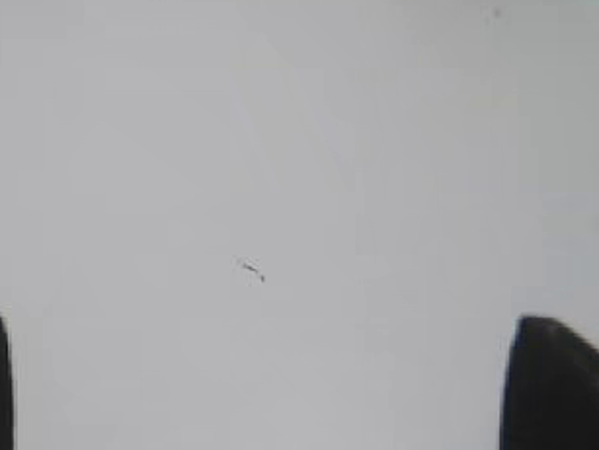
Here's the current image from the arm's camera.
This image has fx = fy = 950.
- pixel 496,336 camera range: 15.5 inches
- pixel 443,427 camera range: 14.6 inches
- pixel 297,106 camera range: 18.7 inches
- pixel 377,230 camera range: 16.8 inches
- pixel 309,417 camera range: 14.7 inches
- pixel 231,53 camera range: 19.6 inches
